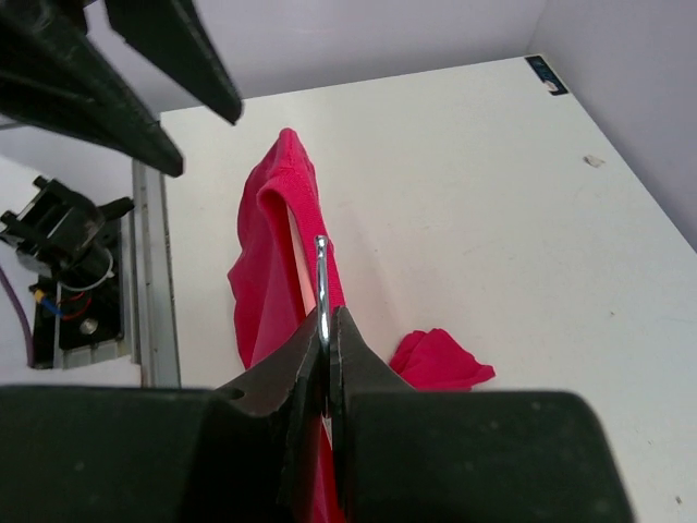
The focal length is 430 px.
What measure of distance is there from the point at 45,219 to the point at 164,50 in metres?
0.313

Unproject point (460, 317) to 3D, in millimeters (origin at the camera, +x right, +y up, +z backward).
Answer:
(138, -62, -531)

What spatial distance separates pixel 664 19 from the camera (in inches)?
22.62

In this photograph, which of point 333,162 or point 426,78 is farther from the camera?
point 426,78

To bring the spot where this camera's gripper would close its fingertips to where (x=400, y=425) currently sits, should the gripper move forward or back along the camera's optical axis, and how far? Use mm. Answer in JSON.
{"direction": "back", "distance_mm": 116}

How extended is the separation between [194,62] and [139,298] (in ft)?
1.384

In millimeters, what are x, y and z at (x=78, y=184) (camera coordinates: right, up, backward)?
(-394, 121, -616)

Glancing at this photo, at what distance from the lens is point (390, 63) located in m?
0.774

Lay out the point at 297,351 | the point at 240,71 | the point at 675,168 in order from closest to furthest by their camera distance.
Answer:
the point at 297,351
the point at 675,168
the point at 240,71

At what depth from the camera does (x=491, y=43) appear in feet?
2.601

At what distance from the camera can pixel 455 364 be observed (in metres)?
0.472

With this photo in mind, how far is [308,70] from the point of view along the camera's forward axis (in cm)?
74.0

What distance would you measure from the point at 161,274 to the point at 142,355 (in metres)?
0.111

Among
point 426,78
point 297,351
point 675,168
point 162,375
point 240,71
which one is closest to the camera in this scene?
point 297,351

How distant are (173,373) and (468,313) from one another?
0.361m

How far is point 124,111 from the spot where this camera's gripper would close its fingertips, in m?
0.108

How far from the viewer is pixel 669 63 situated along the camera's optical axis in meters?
0.582

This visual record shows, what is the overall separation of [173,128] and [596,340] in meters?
0.681

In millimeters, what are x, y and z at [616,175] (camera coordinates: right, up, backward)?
(417, 143, -656)

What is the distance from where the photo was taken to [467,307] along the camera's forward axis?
538 mm

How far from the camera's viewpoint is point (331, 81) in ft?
2.531

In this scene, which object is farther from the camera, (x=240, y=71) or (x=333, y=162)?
(x=240, y=71)

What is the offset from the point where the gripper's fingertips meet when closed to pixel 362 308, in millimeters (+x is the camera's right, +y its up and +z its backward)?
(23, -34, -383)

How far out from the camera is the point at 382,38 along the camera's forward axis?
0.727 metres

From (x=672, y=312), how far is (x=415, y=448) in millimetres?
657

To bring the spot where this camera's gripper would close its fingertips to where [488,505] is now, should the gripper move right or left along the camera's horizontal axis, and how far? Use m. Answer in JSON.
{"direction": "right", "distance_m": 0.016}

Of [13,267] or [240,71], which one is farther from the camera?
[240,71]
